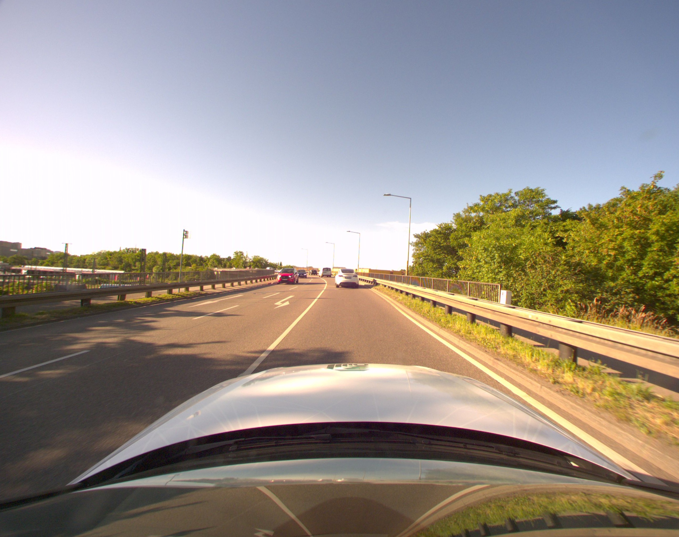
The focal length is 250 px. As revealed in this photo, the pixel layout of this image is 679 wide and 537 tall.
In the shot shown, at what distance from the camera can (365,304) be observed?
1132 cm

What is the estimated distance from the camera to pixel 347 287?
21.1 m

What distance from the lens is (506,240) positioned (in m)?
10.4

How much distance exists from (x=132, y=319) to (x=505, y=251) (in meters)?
13.1

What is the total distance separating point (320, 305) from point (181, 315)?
4977 millimetres

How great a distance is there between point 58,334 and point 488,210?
26.8 metres

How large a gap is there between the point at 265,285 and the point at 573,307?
20.9 m

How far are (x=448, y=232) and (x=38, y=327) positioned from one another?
23.4m

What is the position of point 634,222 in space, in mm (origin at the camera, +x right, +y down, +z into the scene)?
(11077, -1668, 9684)

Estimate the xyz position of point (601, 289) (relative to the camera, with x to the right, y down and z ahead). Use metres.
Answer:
(8.46, 0.72, 8.36)

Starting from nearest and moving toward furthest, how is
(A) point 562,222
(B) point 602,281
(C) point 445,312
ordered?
(C) point 445,312 → (B) point 602,281 → (A) point 562,222

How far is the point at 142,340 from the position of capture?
5.48 meters

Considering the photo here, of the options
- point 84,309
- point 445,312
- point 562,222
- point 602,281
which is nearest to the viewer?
point 445,312

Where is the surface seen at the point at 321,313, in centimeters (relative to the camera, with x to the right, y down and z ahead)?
(-78, 159, 877)

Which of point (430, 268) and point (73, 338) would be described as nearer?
point (73, 338)

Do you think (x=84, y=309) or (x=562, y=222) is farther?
(x=562, y=222)

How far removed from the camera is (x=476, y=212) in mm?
23573

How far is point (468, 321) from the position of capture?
244 inches

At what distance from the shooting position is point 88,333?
6102mm

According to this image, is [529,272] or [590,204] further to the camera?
[590,204]

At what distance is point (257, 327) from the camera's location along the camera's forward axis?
6699 mm

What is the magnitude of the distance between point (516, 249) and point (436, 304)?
409 centimetres

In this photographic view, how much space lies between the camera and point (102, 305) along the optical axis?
929 centimetres
